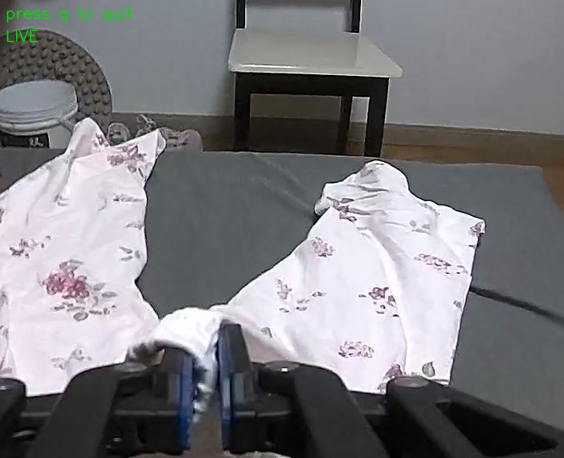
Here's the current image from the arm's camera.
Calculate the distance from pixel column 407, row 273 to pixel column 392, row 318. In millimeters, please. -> 64 millimetres.
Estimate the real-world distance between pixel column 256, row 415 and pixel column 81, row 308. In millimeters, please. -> 419 millimetres.
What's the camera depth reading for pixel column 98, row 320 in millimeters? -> 468 millimetres.
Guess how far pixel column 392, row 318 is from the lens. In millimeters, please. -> 488 millimetres.
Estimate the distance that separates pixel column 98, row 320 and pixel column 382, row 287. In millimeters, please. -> 248 millimetres.
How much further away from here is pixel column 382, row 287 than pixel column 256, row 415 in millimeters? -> 430 millimetres.
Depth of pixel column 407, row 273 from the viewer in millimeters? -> 536 millimetres.
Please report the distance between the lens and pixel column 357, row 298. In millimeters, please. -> 509 millimetres.
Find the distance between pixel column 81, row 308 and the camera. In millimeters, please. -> 476 millimetres.
